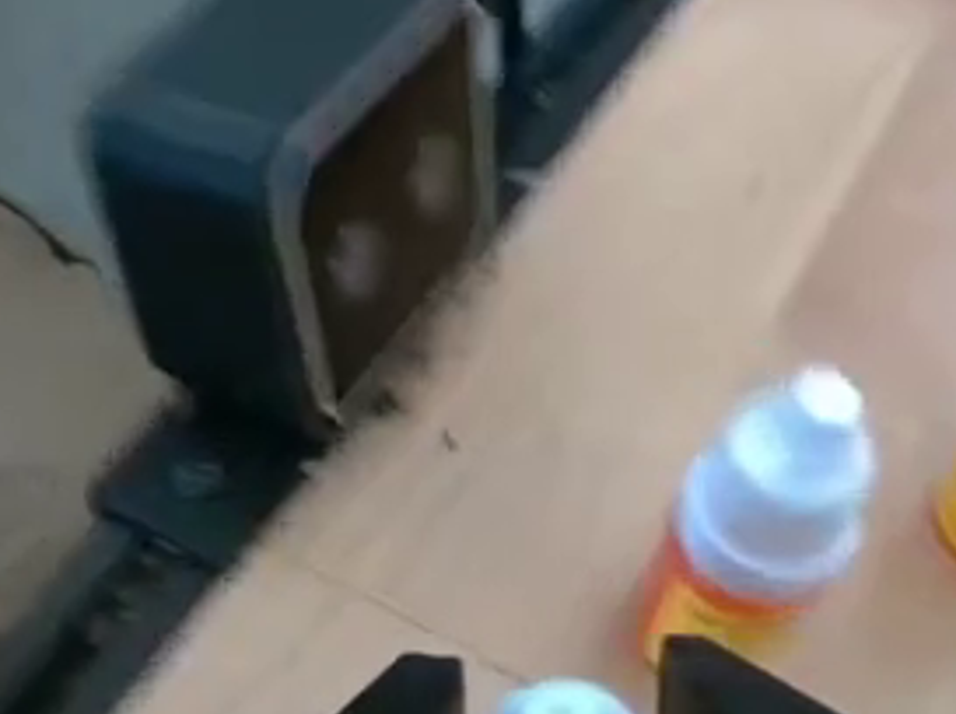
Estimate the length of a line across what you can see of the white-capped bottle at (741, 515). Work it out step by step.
Physical size ≈ 1.9 cm
Edges: (680, 493), (854, 556)
Size in pixels = √((854 - 680)² + (556 - 493)²) = 185 px
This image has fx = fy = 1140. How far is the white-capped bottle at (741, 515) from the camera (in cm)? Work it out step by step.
Depth = focal length · physical size / size in pixels = 1140 · 1.9 / 185 = 11.7 cm
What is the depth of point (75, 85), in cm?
143.3
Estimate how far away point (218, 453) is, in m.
0.152
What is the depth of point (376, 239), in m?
0.134
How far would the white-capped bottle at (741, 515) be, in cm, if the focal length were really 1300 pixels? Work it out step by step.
Depth = focal length · physical size / size in pixels = 1300 · 1.9 / 185 = 13.4 cm
